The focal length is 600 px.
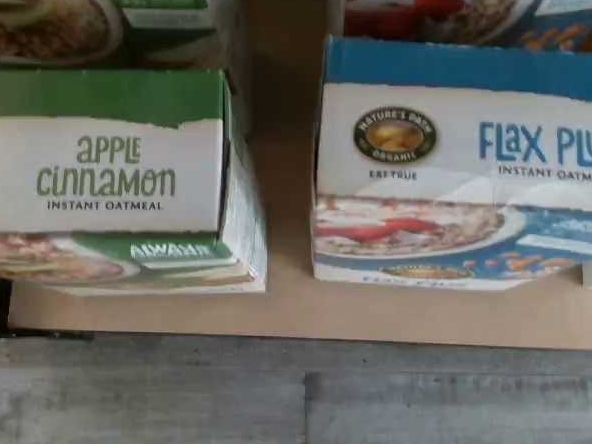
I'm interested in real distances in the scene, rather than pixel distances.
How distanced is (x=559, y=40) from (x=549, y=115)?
11.4 centimetres

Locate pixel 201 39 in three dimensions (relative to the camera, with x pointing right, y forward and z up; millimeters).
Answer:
(-45, 288, 86)

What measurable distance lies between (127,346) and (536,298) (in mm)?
311

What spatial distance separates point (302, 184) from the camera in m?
0.42

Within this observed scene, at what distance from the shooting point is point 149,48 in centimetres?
29.7

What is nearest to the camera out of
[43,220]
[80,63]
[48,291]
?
[43,220]

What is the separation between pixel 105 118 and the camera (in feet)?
0.72

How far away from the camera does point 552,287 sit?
40.4cm

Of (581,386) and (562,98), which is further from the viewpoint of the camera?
(581,386)

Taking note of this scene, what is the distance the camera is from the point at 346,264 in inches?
12.50

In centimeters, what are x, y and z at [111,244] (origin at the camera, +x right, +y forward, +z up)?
(-6.5, 21.3, -0.8)

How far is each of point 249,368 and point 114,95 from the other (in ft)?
1.00

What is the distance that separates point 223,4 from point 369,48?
0.10 metres

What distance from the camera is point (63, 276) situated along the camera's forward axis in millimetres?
278

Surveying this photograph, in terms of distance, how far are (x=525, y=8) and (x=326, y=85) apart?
113 millimetres

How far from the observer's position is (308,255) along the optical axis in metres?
0.41

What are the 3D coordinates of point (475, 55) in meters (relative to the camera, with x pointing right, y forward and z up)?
(0.065, 0.220, 0.060)

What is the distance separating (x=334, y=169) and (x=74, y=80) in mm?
100

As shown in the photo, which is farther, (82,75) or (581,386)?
(581,386)

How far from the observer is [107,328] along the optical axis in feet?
1.35

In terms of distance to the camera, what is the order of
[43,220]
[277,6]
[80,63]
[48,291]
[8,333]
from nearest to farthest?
[43,220], [80,63], [8,333], [48,291], [277,6]

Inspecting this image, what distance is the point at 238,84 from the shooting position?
35.1 centimetres

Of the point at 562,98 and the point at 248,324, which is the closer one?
the point at 562,98
